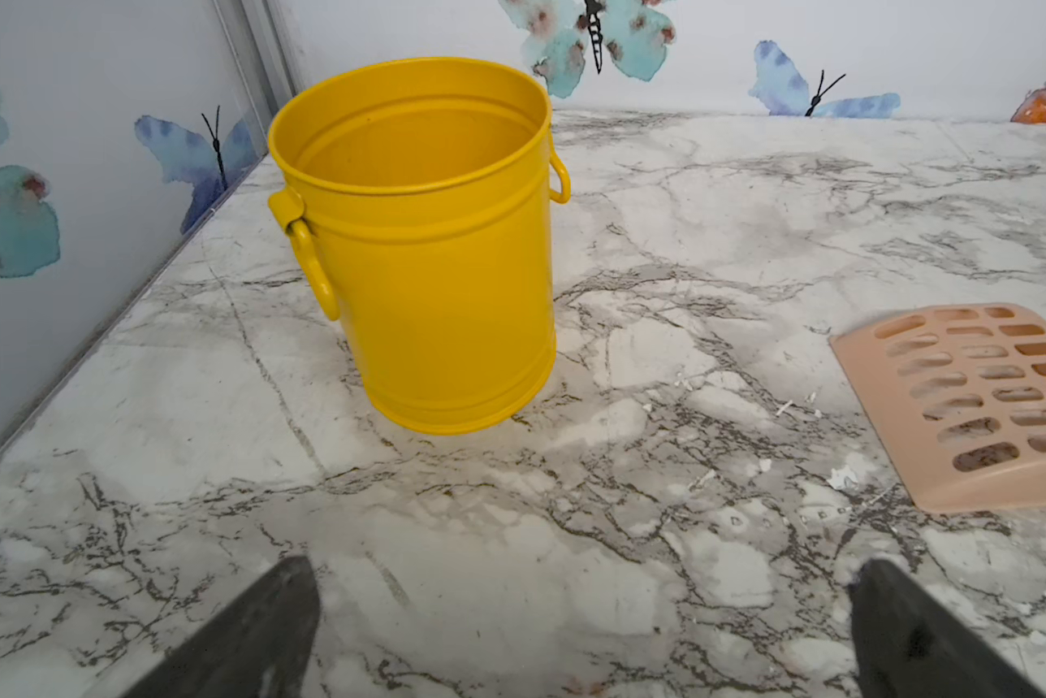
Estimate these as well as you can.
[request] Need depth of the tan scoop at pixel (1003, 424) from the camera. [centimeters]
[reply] Approx. 21 cm
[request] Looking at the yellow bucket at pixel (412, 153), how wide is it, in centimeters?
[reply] Approx. 8 cm
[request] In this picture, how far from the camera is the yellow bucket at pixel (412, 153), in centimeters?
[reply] Approx. 24 cm
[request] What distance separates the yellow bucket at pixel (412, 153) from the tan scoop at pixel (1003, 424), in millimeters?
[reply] Approx. 260 mm
